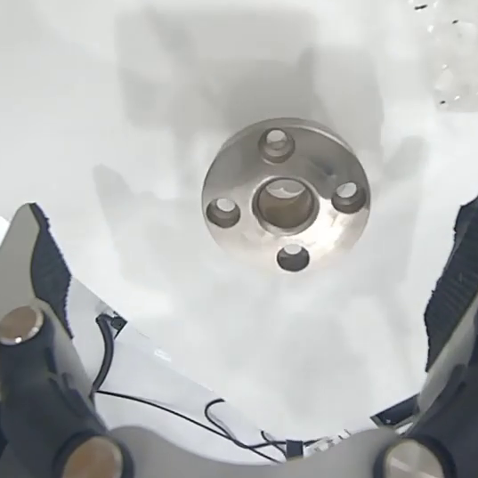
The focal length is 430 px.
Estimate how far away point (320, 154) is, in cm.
13.4
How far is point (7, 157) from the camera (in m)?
0.17
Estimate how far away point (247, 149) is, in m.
0.13
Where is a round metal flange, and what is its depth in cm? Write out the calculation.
Pixel: (287, 198)
Endpoints: (210, 167), (366, 221)
Size in pixels = √((366 - 210)² + (221 - 167)²) = 165 px
Physical size ≈ 5.4 cm
Distance = focal length × physical size / size in pixels = 430 × 5.4 / 165 = 14.1 cm
